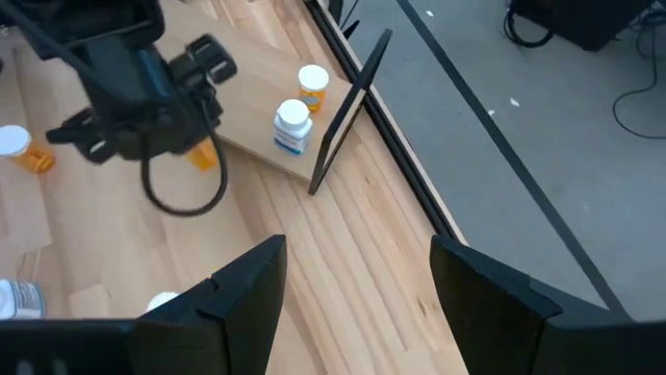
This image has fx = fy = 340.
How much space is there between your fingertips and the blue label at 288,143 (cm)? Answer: Something like 40.0 centimetres.
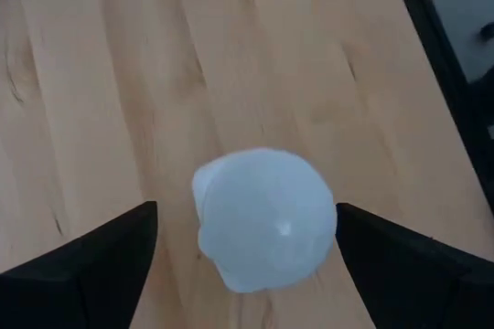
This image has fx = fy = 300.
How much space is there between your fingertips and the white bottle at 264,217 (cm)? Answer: Something like 2.4 centimetres.
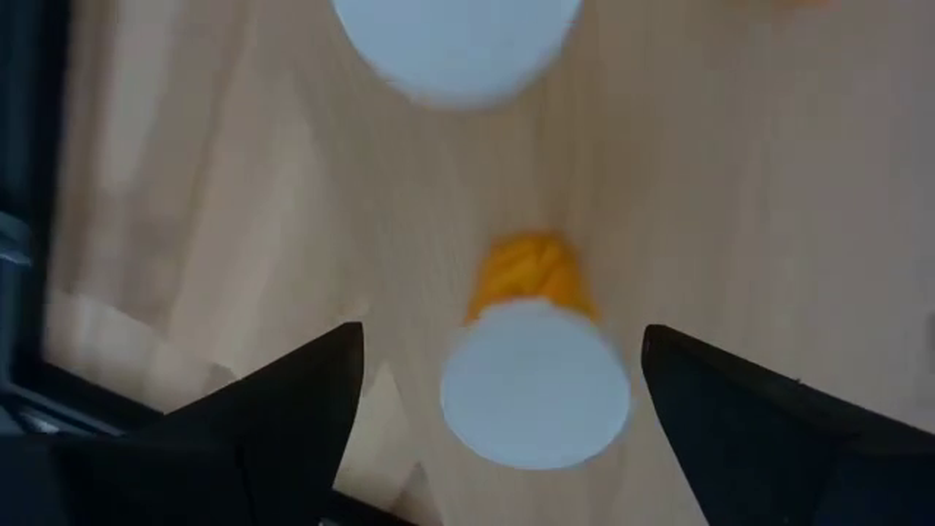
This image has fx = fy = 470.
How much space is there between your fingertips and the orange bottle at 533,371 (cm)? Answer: Something like 0.7 centimetres.
